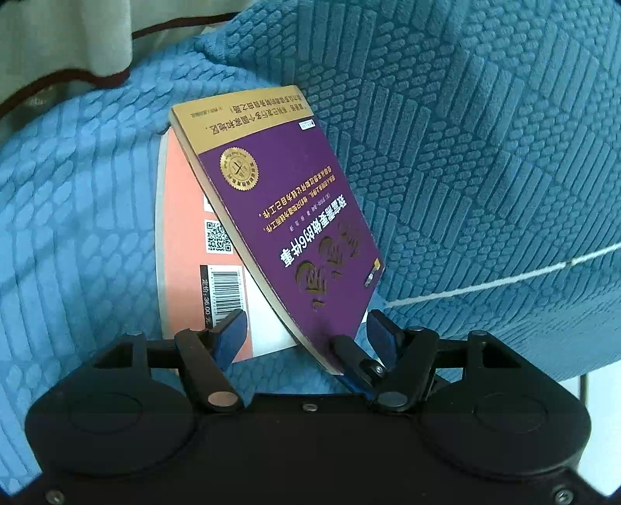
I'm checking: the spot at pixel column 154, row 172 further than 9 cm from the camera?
Yes
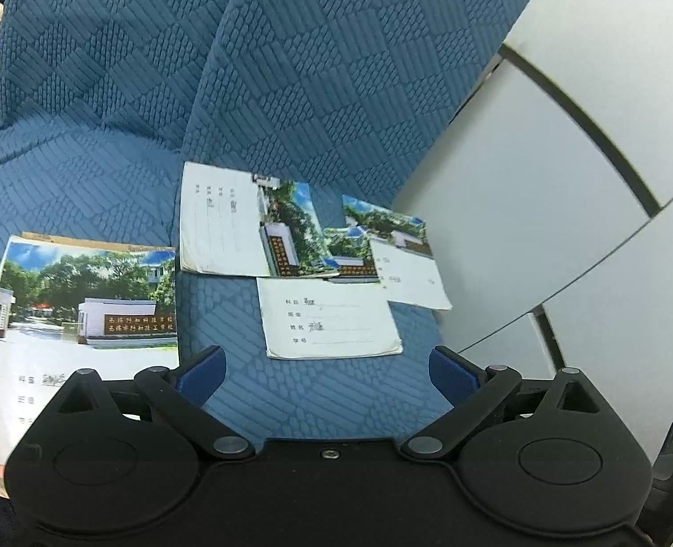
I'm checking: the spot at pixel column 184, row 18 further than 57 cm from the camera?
No
